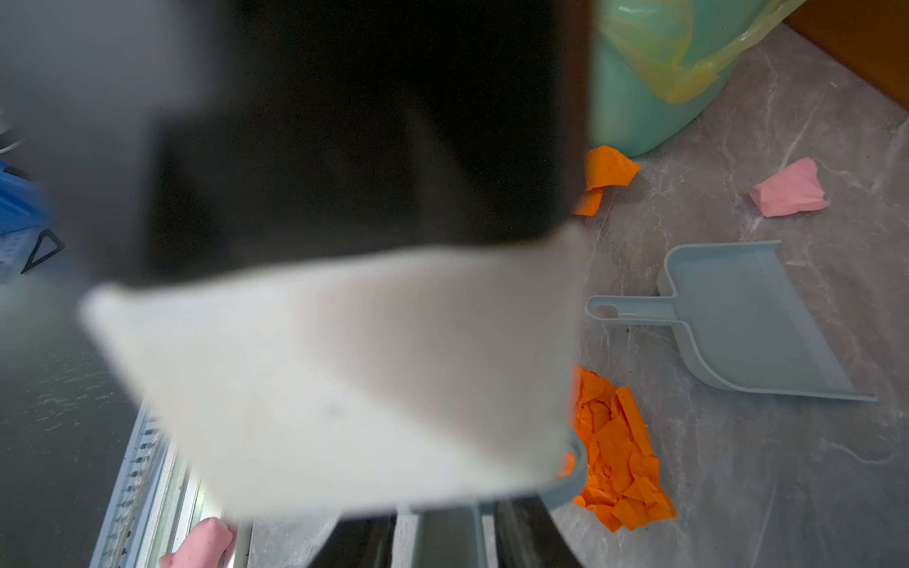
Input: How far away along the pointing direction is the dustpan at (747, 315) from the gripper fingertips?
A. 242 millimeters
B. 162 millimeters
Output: B.
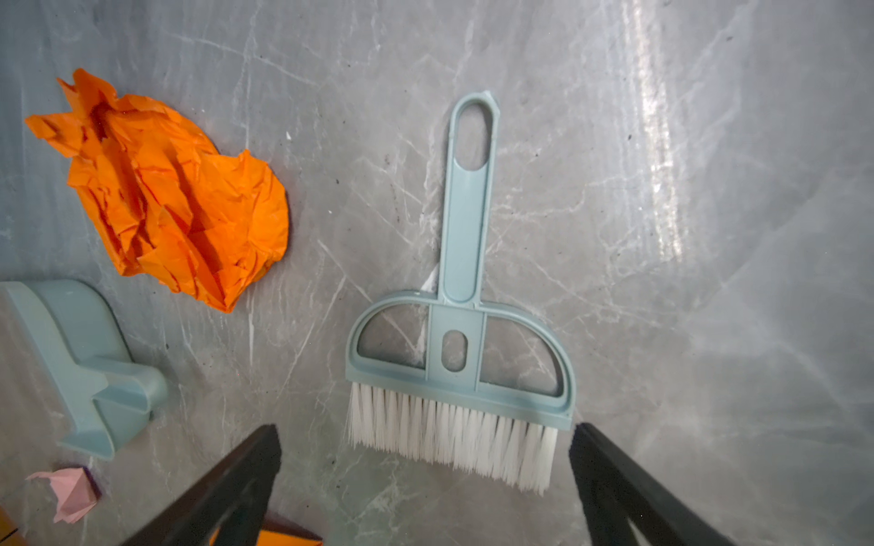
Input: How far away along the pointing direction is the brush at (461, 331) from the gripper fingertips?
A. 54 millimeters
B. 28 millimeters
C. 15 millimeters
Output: A.
